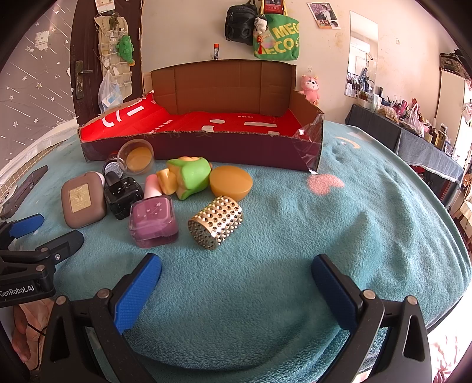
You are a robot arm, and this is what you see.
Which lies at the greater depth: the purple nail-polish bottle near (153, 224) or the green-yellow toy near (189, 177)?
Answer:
the green-yellow toy
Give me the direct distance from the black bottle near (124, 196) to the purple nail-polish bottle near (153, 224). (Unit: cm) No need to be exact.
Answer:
5 centimetres
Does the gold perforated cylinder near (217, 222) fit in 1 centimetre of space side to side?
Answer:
no
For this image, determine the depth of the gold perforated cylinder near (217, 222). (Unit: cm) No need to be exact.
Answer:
11 centimetres
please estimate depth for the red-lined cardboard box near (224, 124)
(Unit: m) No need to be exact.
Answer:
0.32 metres
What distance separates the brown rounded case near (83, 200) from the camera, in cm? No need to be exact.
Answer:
12 centimetres
